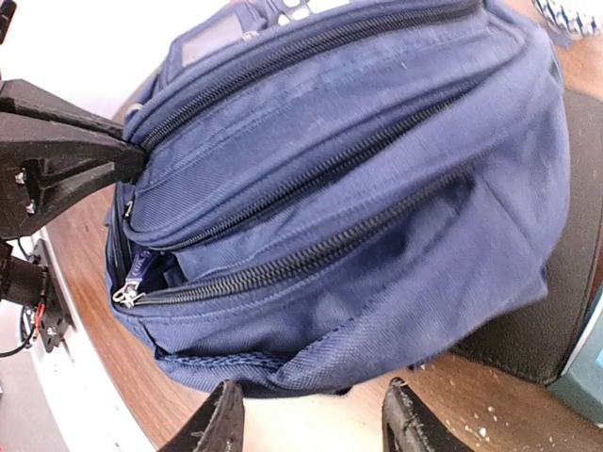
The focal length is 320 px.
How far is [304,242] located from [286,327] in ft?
0.108

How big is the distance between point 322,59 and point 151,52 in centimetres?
53.5

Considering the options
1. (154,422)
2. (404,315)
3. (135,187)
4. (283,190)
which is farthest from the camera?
(154,422)

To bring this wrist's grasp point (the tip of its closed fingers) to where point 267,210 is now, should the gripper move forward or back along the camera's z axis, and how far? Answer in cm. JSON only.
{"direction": "forward", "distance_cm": 2.9}

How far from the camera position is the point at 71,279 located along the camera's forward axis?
0.335 metres

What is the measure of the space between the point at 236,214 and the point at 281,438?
0.167 metres

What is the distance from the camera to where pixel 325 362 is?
0.317ft

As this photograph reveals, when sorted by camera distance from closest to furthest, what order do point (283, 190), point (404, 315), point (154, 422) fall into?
1. point (404, 315)
2. point (283, 190)
3. point (154, 422)

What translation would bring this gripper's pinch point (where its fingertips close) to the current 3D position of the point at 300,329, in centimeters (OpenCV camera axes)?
(-0.4, -1.5, 2.3)

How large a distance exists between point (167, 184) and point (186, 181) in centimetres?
1.2

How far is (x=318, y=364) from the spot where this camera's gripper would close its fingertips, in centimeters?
1.0

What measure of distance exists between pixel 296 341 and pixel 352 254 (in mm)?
39

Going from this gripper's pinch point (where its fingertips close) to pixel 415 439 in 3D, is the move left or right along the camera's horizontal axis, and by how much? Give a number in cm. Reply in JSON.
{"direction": "right", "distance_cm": 2.3}

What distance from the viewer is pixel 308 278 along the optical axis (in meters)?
0.114

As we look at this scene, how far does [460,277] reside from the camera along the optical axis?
10.1 cm

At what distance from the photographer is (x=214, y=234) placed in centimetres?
12.9

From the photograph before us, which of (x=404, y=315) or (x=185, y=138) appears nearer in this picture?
(x=404, y=315)

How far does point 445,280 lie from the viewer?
0.329 feet

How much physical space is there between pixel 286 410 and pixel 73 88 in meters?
0.578

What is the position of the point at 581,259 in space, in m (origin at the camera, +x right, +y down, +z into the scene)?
(0.161, 0.021, 0.138)

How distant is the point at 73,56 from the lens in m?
0.389

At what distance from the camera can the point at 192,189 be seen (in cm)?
12.9

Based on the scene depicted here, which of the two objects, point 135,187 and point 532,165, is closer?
point 532,165

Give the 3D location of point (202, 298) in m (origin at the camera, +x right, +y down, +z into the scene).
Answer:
(-0.042, 0.030, 0.121)

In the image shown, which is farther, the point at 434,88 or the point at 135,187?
the point at 135,187

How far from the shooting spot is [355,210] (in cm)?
10.9

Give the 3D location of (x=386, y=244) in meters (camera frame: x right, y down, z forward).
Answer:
(0.028, 0.007, 0.110)
